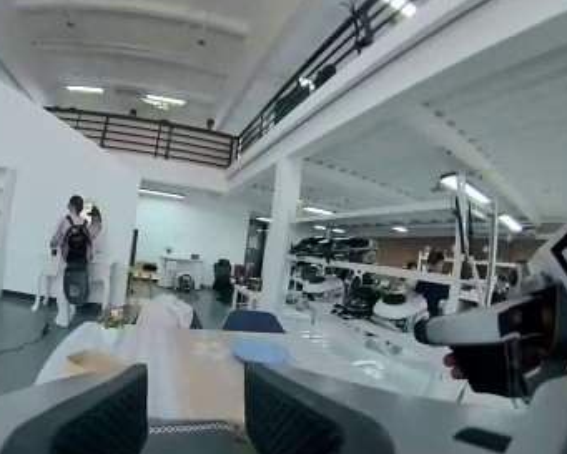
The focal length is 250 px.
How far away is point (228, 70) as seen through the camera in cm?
610.7

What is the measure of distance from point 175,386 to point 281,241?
247.9 cm

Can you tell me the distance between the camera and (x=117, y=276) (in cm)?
280.1

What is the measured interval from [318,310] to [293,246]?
2.930ft

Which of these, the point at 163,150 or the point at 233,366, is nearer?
the point at 233,366

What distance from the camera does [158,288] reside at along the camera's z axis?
15.456 ft

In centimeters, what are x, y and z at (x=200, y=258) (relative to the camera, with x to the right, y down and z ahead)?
(-189.3, 73.5, 556.2)

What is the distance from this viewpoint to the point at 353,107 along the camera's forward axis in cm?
224.6

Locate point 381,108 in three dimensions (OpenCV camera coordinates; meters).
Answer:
(0.843, -0.953, 2.065)

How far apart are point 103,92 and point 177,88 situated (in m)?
2.186

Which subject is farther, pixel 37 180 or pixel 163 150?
pixel 163 150

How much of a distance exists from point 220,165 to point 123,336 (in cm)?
487.4

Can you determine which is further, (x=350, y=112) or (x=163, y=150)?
(x=163, y=150)

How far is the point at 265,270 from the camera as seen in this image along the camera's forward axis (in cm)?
315.4

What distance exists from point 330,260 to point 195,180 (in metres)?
3.664

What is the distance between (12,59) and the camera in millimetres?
2795

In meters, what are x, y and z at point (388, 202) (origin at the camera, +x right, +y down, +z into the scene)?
(2.096, -0.498, 5.203)

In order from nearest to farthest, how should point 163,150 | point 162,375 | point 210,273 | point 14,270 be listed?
1. point 162,375
2. point 14,270
3. point 163,150
4. point 210,273

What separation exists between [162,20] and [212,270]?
19.584 feet

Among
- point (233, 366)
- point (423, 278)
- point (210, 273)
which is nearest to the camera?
point (233, 366)

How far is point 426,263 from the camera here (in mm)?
6534

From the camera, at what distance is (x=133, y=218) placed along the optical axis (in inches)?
119.03

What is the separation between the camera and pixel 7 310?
1654mm
